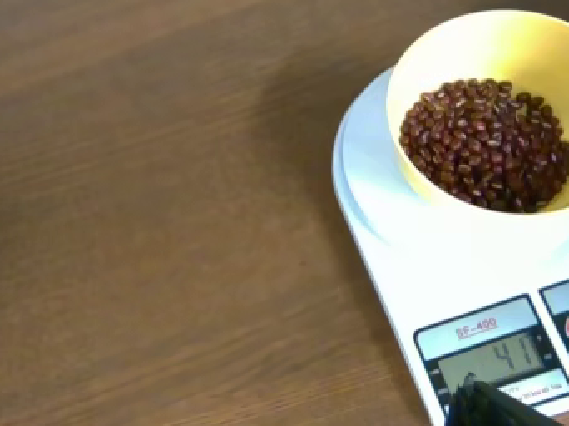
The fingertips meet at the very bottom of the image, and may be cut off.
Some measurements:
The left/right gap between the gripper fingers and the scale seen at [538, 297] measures 0.184 meters to the right.
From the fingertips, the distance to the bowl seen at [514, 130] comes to 0.284 meters.
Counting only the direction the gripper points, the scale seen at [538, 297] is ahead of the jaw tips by 0.175 meters.
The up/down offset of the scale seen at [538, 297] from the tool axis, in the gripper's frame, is 0.099 meters down.
